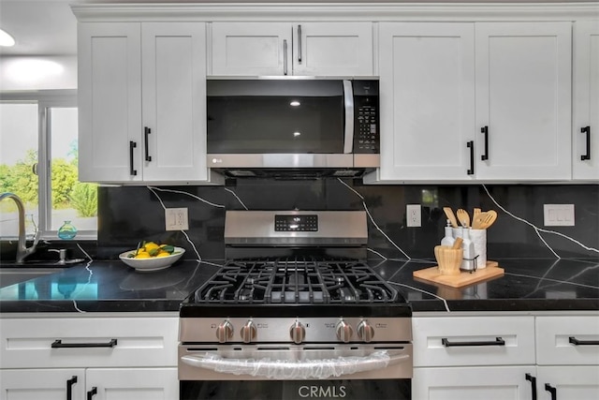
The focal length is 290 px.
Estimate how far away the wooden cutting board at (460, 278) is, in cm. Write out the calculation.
Edge pixels: (414, 278), (504, 269)
True span across the line of sight ≈ 39.6 cm
Span in the image = √((504 − 414)² + (278 − 269)²) = 90 px
Distance from the camera = focal length × true span / span in the image = 290 × 39.6 / 90 = 127.6 cm
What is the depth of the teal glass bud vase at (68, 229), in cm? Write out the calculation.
Edge pixels: (57, 231), (77, 231)
True span across the line of sight ≈ 12.0 cm
Span in the image = 77 − 57 = 20 px
Distance from the camera = focal length × true span / span in the image = 290 × 12.0 / 20 = 174.0 cm
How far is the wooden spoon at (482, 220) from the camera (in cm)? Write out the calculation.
Edge pixels: (472, 218), (496, 218)
True span across the line of sight ≈ 11.6 cm
Span in the image = 496 − 472 = 24 px
Distance from the camera = focal length × true span / span in the image = 290 × 11.6 / 24 = 140.2 cm
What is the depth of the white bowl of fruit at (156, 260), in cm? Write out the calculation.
Edge pixels: (119, 255), (182, 255)
True span across the line of sight ≈ 32.3 cm
Span in the image = 182 − 119 = 63 px
Distance from the camera = focal length × true span / span in the image = 290 × 32.3 / 63 = 148.7 cm
